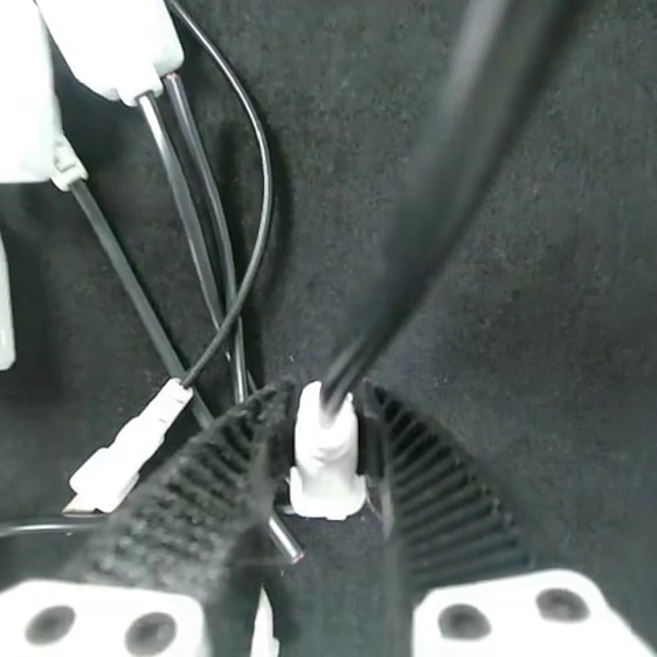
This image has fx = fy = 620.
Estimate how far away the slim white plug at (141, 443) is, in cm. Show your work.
Actual size ≈ 4.7 cm
Opposite edges: (74, 511), (192, 393)
Size in pixels = √((192 − 74)² + (511 − 393)²) = 167 px
Distance from the camera = focal length × actual size ÷ size in pixels = 620 × 4.7 ÷ 167 = 17.4 cm
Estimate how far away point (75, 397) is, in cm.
19.0
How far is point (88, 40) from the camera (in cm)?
16.6
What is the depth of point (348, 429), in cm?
12.5
